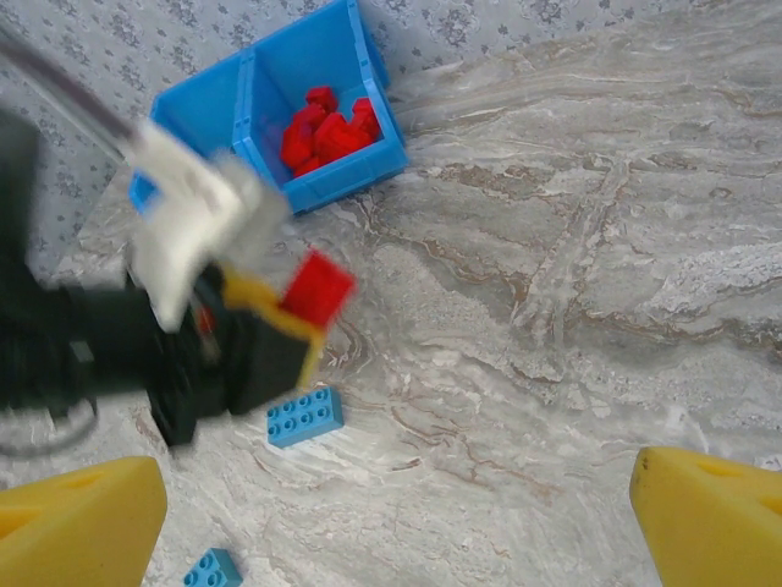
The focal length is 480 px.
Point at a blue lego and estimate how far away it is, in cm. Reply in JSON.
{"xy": [302, 418], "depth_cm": 40.1}
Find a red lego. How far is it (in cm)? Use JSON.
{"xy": [315, 296], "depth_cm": 30.0}
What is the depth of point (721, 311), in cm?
33.8
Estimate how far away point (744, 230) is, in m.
0.361
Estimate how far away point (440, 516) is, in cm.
34.0
